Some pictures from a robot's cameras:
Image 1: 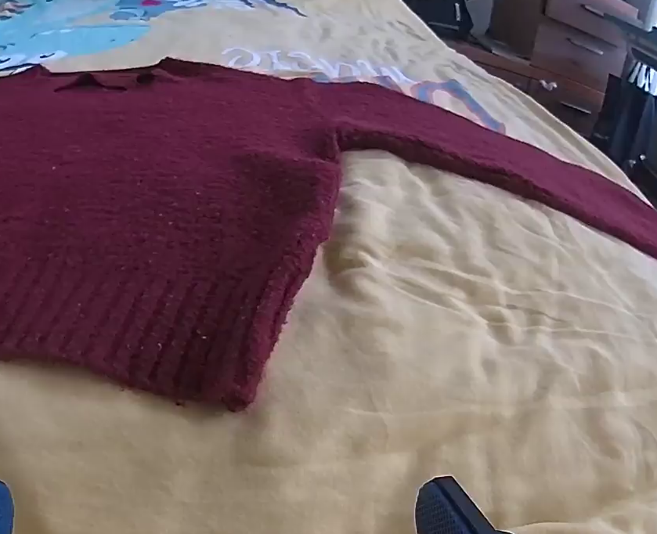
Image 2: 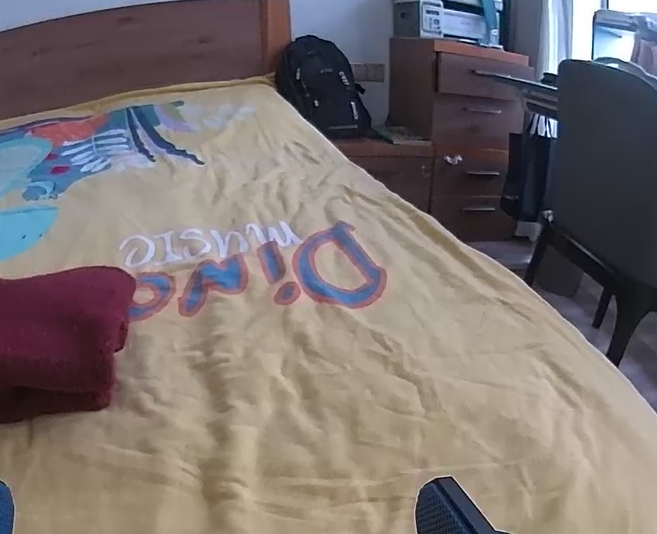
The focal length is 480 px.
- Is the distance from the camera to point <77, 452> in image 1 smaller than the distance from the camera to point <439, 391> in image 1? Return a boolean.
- true
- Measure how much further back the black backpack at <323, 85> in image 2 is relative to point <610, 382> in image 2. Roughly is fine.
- Roughly 132 cm farther from the camera.
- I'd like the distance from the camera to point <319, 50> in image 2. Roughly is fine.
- Depth: 183 cm.
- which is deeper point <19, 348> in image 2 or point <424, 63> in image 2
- Point <424, 63> in image 2 is more distant.
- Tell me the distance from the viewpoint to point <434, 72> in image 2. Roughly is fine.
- Its depth is about 177 cm.
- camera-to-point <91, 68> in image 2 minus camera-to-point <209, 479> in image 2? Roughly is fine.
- 131 cm.
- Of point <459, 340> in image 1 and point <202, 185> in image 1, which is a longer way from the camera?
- It's point <202, 185> in image 1.
